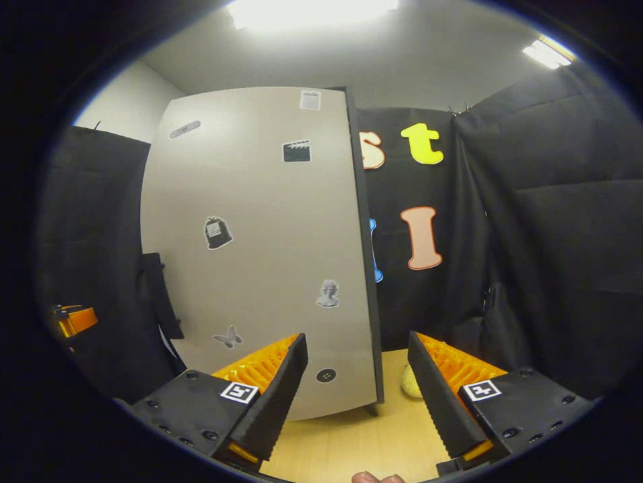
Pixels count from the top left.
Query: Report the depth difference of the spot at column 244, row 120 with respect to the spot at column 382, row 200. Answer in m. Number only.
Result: -0.584
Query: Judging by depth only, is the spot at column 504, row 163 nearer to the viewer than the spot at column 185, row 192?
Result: no
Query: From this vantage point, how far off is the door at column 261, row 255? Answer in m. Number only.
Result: 0.298
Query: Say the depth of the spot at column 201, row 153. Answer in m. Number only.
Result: 0.271
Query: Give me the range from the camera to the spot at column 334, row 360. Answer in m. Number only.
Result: 0.323
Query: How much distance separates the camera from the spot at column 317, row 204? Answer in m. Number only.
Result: 0.322
